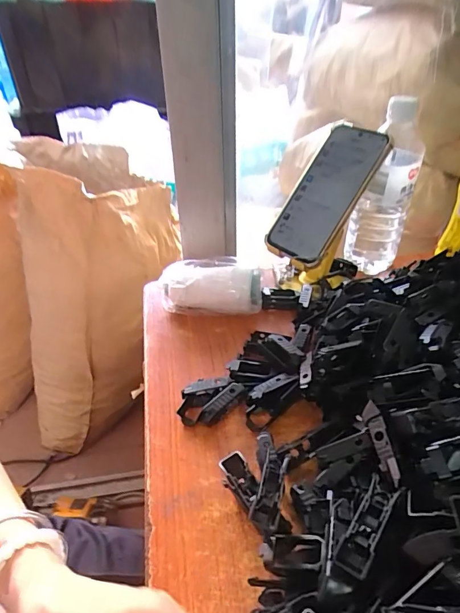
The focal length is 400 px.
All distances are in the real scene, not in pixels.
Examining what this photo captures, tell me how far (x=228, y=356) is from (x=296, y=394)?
0.098 metres

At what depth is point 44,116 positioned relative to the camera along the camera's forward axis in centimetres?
121.7

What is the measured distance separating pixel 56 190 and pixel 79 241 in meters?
0.098

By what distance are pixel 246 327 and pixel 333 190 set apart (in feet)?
0.592

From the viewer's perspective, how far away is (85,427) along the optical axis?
3.140ft

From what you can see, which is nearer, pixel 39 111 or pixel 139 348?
pixel 139 348

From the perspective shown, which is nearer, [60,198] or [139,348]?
[60,198]

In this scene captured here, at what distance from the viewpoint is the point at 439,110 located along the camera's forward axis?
0.571m

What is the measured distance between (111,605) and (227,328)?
29.7cm

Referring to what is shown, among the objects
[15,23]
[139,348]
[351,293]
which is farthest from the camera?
[15,23]

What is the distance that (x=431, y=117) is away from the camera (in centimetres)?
57.6

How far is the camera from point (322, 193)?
0.461 m

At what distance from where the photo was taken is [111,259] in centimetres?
73.9

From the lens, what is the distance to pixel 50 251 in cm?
80.8

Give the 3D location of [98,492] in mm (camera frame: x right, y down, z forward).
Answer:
(-294, 416, 900)

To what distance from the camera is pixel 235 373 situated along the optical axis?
15.61 inches

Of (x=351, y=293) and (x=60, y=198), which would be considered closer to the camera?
(x=351, y=293)

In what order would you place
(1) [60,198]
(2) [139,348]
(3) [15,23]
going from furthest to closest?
(3) [15,23] → (2) [139,348] → (1) [60,198]

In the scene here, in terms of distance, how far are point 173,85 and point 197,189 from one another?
0.383 feet

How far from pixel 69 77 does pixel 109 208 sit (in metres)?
0.759

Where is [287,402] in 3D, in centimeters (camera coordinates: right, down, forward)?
(5.2, 8.6, 36.4)

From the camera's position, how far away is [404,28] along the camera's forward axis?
703 millimetres

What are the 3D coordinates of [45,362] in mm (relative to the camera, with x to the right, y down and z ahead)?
(-410, 125, 898)
